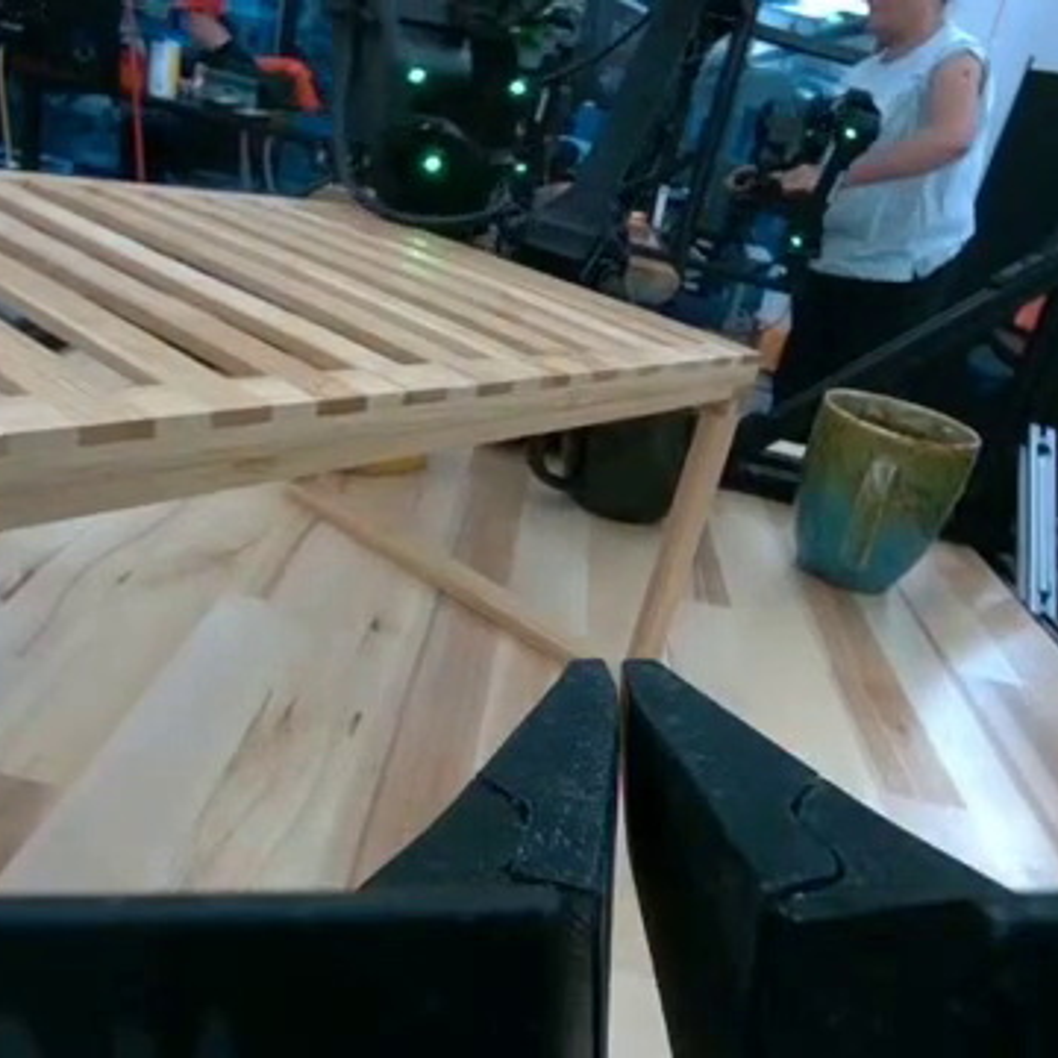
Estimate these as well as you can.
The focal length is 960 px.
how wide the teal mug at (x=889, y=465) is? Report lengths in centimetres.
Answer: 10 cm.
